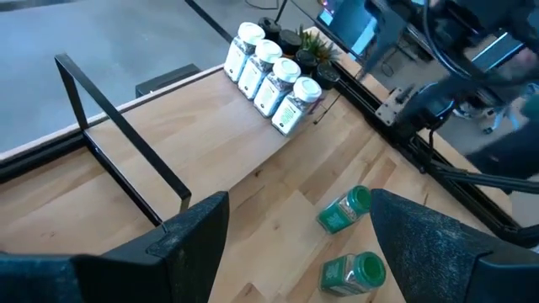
how much distance between gripper fingers and the lid near 307,91
Tell me briefly. Answer: About 0.344 m from the lid near 307,91.
how much further forward from fingertips to the green-lidded jar near 352,274
Tell me briefly. Answer: Around 0.190 m forward.
From the wrist cam's point of view, where is the green-lidded jar near 352,274 relative to the gripper's aim, horizontally and vertically? Tell me briefly. Answer: I'd say 0.098 m to the right and 0.220 m down.
